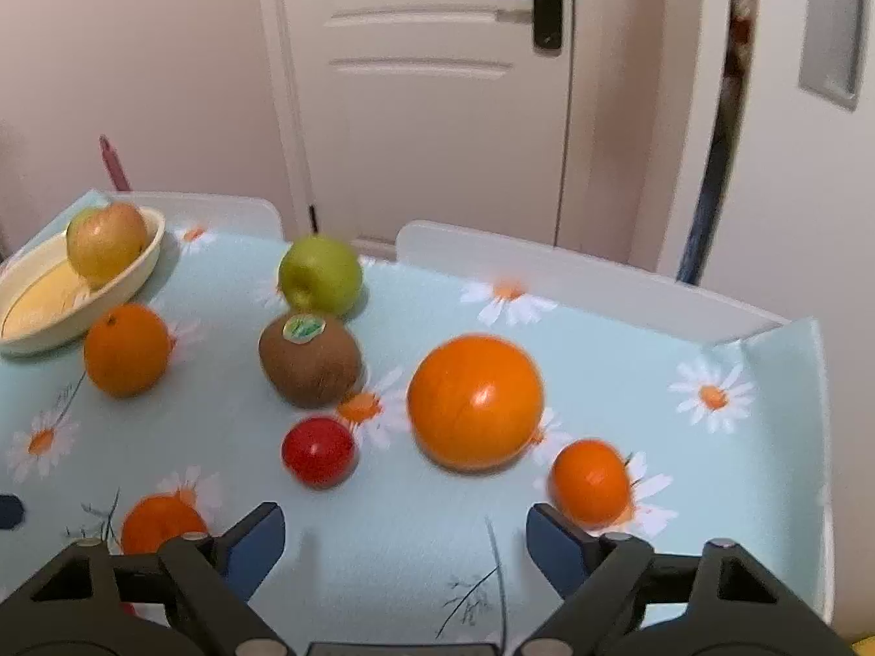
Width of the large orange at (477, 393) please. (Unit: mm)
58
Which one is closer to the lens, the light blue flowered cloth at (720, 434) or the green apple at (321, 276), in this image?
light blue flowered cloth
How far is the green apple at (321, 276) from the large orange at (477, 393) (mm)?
129
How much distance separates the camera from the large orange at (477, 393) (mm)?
193
